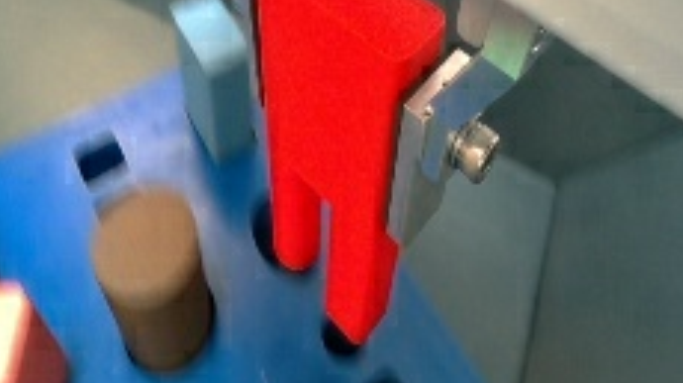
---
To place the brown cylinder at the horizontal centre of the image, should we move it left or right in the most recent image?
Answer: right
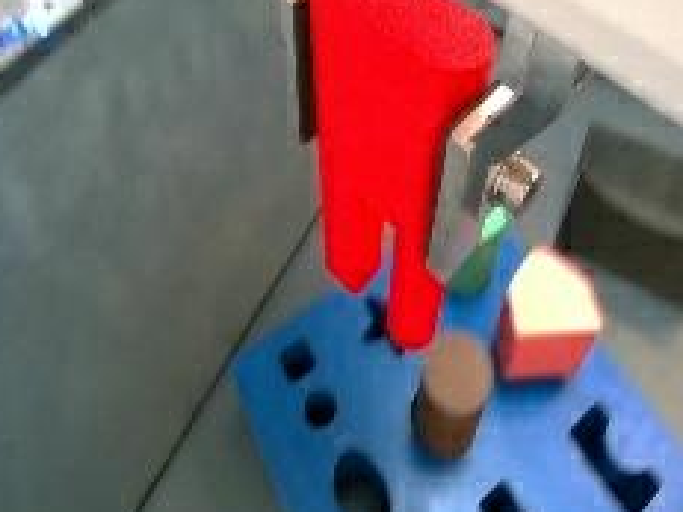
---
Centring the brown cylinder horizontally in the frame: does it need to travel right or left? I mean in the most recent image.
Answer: left
